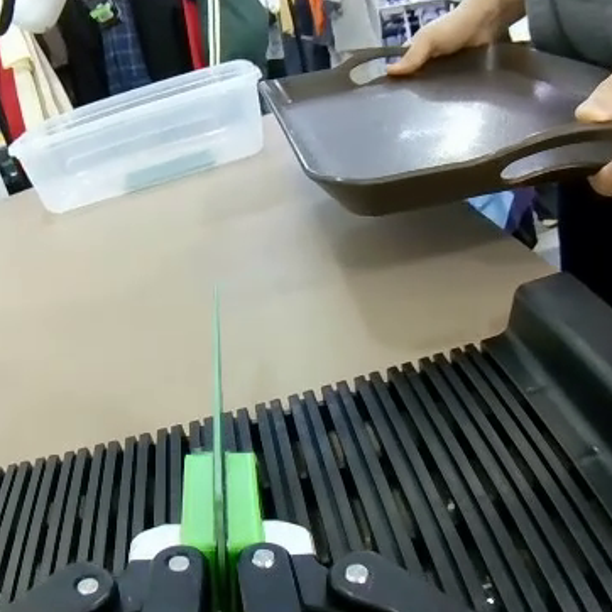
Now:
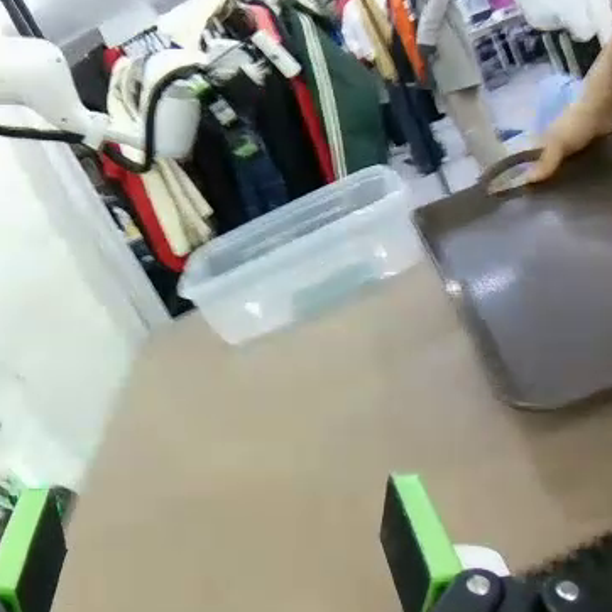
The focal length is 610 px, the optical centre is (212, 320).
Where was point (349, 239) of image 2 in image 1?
[191, 110]
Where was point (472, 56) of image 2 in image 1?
[376, 20]
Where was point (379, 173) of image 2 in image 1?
[239, 65]
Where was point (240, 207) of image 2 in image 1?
hidden
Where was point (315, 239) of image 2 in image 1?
[156, 105]
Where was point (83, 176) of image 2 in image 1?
out of view
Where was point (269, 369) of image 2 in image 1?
[86, 230]
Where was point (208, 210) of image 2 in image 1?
hidden
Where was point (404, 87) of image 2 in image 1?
[300, 39]
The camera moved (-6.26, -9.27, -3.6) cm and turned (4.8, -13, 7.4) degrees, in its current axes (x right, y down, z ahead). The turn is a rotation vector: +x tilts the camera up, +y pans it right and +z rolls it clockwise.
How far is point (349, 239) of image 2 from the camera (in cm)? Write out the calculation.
Same point in image 1: (191, 110)
Lens distortion: too large to triangulate
Depth ~ 72.8 cm
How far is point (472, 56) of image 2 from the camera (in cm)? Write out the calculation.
Same point in image 1: (376, 20)
Lens distortion: too large to triangulate
Depth ~ 284.3 cm
